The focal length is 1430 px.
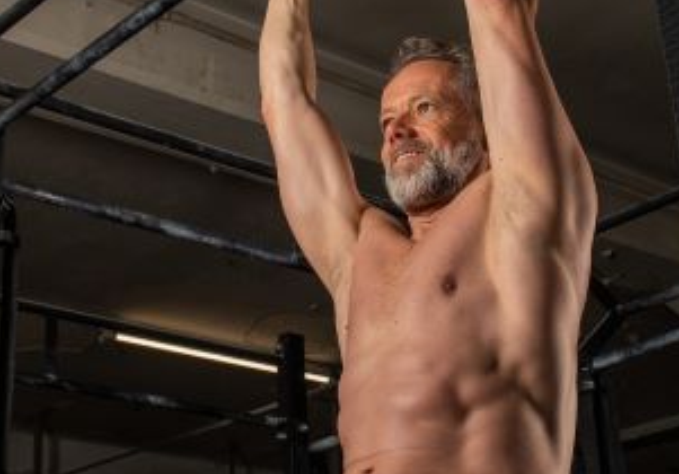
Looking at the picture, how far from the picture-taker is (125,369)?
883cm

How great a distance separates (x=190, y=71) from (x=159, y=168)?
1374 millimetres

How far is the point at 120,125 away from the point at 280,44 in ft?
1.59

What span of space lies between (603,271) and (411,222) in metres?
4.09

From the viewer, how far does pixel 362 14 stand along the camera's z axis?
526 cm

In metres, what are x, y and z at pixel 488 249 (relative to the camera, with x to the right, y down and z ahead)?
(0.25, 0.02, 2.50)

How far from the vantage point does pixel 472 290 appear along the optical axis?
2.46 metres

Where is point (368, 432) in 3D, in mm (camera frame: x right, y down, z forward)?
(48, 327, 2392)

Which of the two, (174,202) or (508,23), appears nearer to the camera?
(508,23)

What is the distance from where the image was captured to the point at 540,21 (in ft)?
18.0

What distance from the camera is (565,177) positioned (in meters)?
2.43

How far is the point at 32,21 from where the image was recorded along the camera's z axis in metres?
4.54

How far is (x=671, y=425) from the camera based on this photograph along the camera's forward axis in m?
5.11

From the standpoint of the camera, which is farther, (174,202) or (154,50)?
(174,202)

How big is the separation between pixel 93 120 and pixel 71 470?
6.70 meters

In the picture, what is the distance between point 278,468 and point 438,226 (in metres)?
8.55

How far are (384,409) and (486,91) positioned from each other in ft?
1.83

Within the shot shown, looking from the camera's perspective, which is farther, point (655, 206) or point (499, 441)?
point (655, 206)

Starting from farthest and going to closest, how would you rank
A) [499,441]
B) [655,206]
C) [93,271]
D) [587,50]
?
1. [93,271]
2. [587,50]
3. [655,206]
4. [499,441]

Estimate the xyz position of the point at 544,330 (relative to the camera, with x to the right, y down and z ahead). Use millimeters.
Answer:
(336, 155, 2388)

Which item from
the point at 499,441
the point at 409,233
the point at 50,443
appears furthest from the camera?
the point at 50,443

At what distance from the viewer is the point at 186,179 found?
21.1 feet

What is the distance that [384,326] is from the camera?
2555 mm
